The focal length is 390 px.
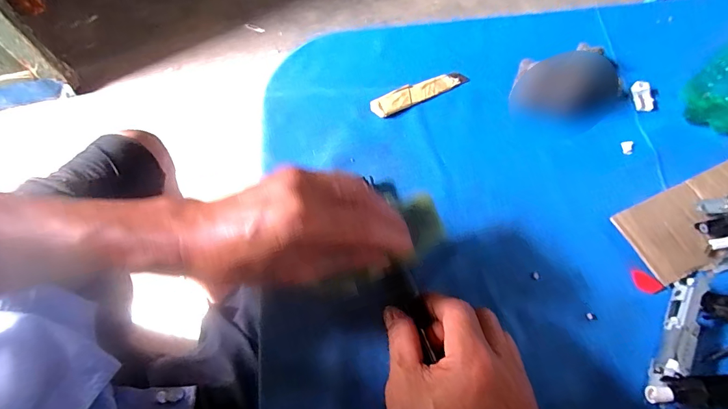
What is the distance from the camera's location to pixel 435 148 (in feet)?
1.274

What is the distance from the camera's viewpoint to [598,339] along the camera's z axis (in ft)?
0.979

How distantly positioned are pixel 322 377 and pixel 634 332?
0.243 metres

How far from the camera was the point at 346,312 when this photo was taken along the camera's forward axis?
304 mm

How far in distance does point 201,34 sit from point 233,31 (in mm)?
106

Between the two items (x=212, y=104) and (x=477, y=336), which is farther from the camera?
(x=212, y=104)

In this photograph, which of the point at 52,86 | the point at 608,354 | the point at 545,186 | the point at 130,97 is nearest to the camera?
the point at 608,354

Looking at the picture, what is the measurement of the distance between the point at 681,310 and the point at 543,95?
8.70 inches

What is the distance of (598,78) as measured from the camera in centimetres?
39.3

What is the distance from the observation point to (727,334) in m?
0.297

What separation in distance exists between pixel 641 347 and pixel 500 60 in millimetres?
302

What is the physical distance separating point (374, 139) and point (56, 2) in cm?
166.5

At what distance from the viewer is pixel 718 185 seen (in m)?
0.351

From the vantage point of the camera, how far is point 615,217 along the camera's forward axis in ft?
1.115

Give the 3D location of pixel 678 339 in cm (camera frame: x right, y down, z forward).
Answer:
(22.8, 9.8, 28.2)

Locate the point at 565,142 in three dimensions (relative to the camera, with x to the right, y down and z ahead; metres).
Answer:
(0.194, -0.060, 0.375)

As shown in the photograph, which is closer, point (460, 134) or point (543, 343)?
point (543, 343)

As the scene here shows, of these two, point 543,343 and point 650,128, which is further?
point 650,128

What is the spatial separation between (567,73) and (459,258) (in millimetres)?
224

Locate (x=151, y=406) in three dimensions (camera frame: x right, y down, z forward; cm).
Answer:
(-20.7, 19.7, 38.0)

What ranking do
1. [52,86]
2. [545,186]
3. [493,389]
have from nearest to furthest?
1. [493,389]
2. [545,186]
3. [52,86]

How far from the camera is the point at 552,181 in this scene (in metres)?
0.359

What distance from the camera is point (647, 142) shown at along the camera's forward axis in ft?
1.234
